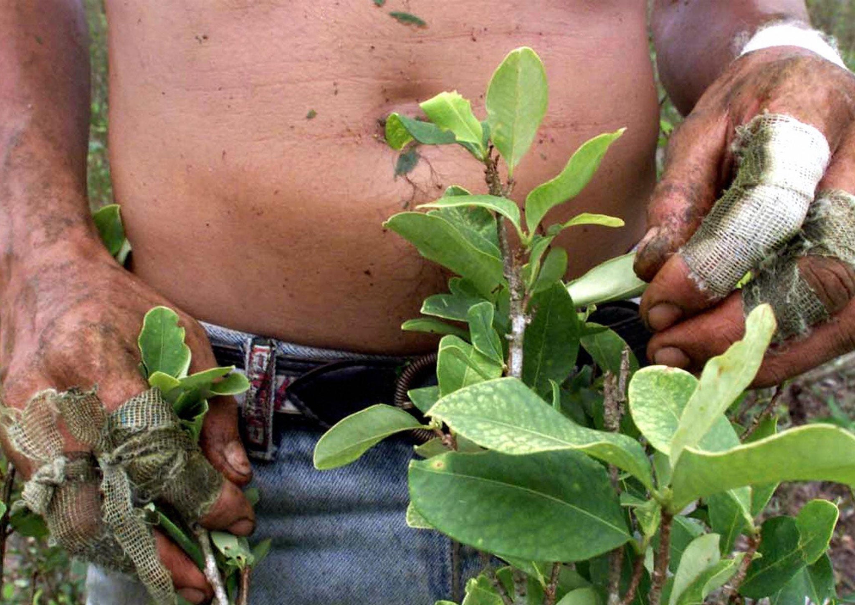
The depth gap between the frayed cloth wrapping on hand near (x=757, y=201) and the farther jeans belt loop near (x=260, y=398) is 11.9 centimeters.
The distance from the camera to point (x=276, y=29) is 64.9 centimeters.
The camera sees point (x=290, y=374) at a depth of 66.1 centimeters.
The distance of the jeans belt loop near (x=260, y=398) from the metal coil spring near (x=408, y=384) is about 8.0 centimeters.
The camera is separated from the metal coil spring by 64.3 centimeters.
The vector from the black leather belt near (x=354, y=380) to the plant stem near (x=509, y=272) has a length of 17.2 centimeters.
